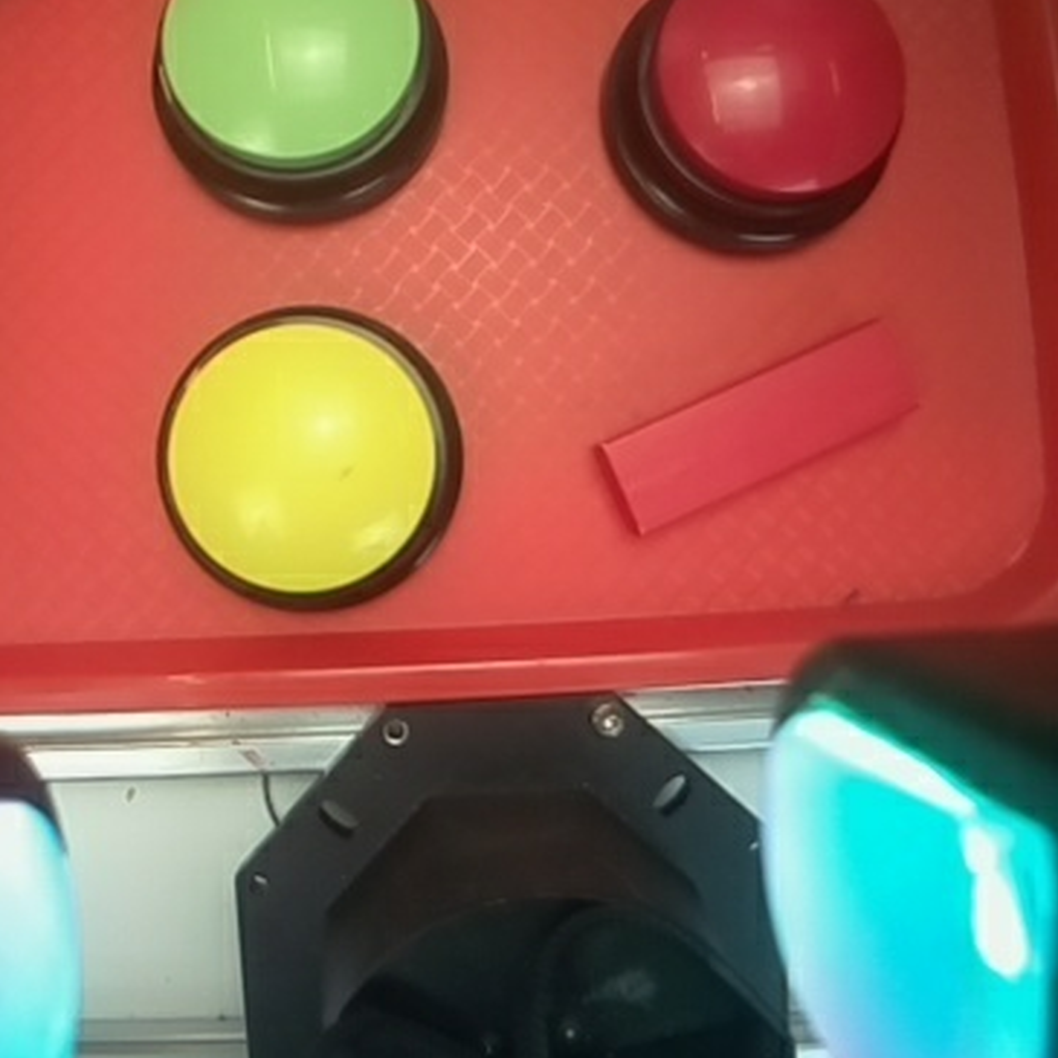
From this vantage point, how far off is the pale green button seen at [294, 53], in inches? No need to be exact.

About 10 inches.

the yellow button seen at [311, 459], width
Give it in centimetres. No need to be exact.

The yellow button seen at [311, 459]: about 7 centimetres.

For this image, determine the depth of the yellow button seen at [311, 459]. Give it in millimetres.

The yellow button seen at [311, 459] sits about 246 millimetres away.

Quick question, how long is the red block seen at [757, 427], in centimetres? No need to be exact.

Roughly 10 centimetres.

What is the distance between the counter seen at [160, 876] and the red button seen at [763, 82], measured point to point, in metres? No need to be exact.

approx 0.28 metres

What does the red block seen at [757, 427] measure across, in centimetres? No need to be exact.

3 centimetres, roughly.

